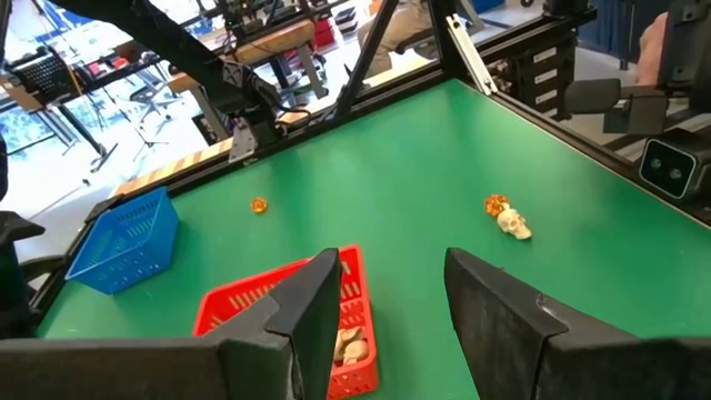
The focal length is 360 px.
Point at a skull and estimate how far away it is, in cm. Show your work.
Pixel: (512, 222)
Opposite edges: (501, 212), (527, 238)
Size in the image = sqrt((527 - 501)^2 + (238 - 212)^2) = 37 px
Real size: about 3.2 cm
Depth = focal length * real size / size in the image = 360 * 3.2 / 37 = 31.1 cm
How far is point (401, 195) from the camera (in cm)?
43.8
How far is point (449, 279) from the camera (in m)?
0.101
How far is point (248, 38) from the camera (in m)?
1.737
